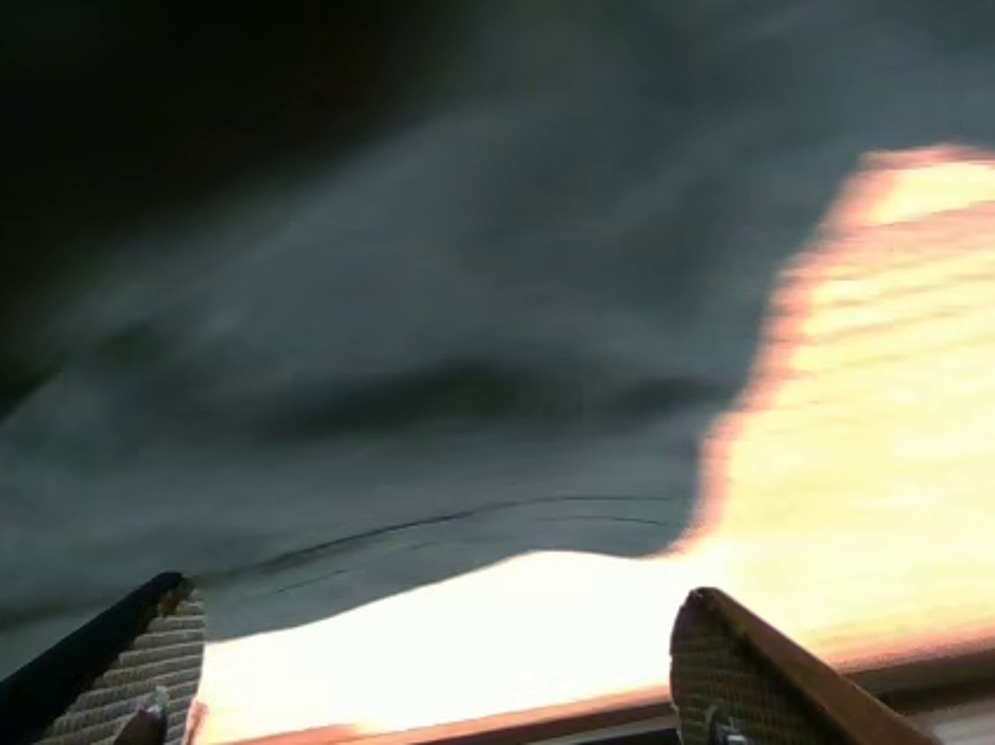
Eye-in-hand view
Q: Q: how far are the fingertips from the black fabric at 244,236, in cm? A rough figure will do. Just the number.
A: 5
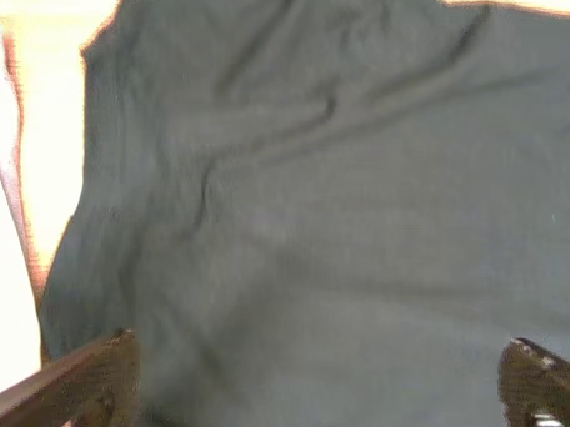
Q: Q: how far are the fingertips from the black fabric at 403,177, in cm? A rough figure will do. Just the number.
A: 26
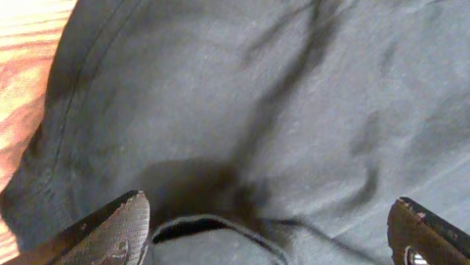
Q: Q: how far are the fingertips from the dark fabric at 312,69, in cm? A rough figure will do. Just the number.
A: 10
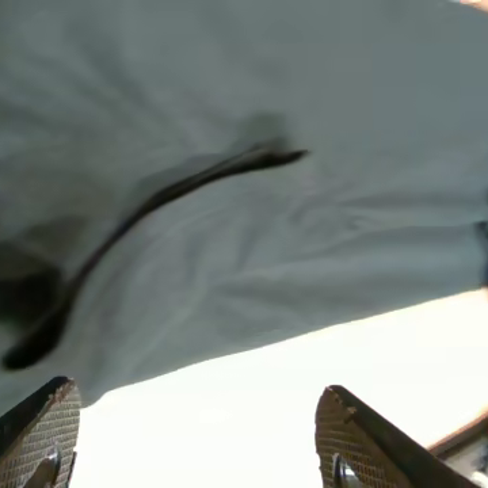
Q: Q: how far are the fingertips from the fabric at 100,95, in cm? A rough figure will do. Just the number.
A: 13
